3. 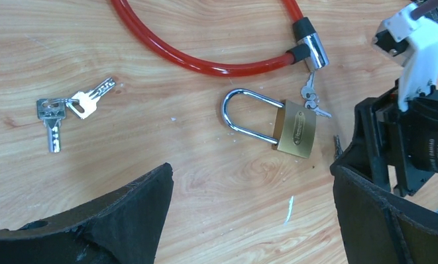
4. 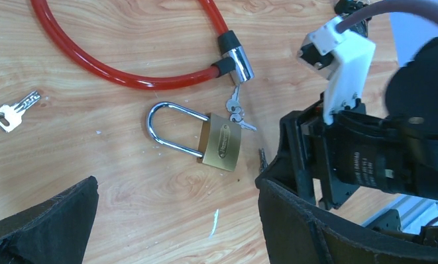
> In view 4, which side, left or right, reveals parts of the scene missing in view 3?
Right
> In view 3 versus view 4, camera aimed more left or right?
Left
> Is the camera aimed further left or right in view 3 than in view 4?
Left
